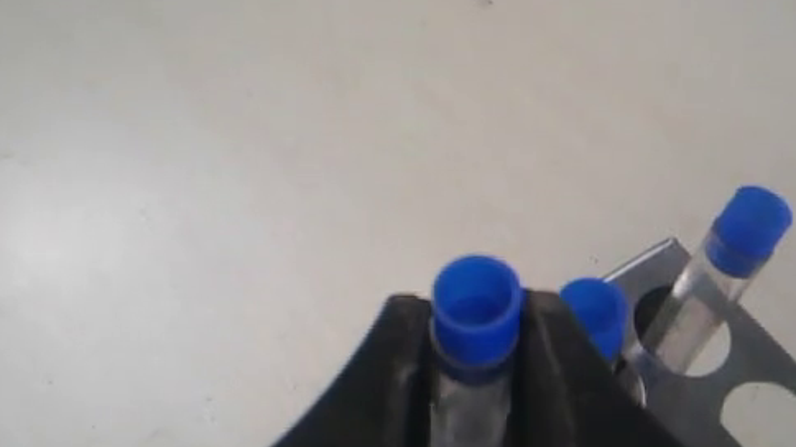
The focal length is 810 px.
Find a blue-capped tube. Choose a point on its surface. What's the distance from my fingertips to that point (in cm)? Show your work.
Where the fingertips would meet: pixel (474, 350), depth ≈ 12.0 cm
Blue-capped tube: pixel (740, 242), depth ≈ 15.5 cm
Forward = object depth - fingertip depth = 15.5 - 12.0 = 3.5 cm
Right of the fingertips ≈ 5.1 cm
Down from the fingertips ≈ -1.1 cm
Straight-line distance = √(forward² + right² + down²) = √(3.5² + 5.1² + (-1.1)²) = 6.3 cm
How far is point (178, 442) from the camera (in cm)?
22.9
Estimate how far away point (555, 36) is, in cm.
36.7
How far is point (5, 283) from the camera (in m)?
0.256
